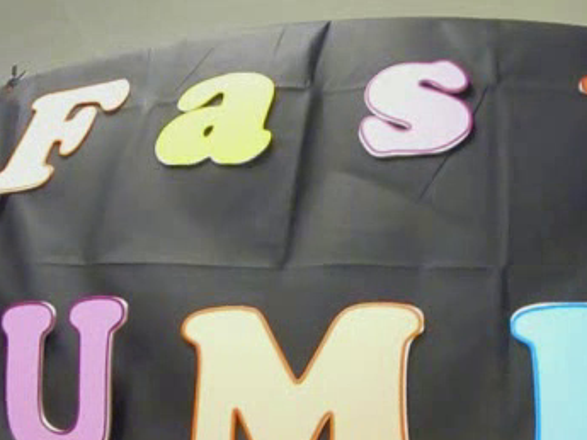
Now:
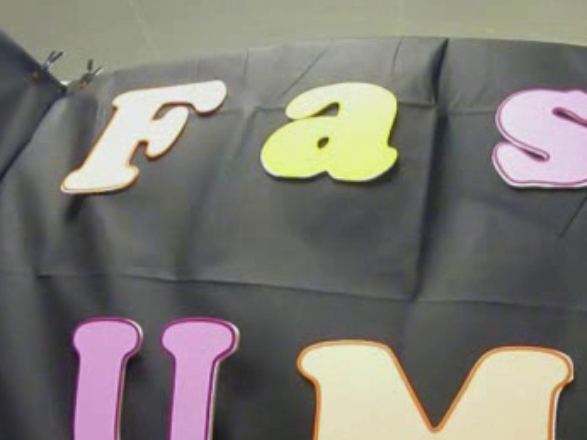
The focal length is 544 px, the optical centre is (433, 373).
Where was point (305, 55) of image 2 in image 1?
[199, 49]
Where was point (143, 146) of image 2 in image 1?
[57, 146]
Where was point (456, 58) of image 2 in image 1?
[335, 40]
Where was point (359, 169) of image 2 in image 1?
[238, 152]
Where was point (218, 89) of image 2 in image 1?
[123, 87]
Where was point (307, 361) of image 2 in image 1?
[189, 327]
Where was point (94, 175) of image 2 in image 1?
[15, 176]
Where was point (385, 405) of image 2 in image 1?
[256, 362]
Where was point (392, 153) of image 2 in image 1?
[267, 136]
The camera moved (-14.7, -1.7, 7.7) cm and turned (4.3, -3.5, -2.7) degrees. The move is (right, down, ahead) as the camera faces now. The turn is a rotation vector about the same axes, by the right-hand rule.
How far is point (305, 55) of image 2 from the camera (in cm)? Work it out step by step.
In image 1: (199, 49)
Lens distortion: too large to triangulate
Depth by eye ~ 87.1 cm
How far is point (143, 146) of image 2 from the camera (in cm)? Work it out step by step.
In image 1: (57, 146)
Lens distortion: too large to triangulate
Depth by eye ~ 81.3 cm
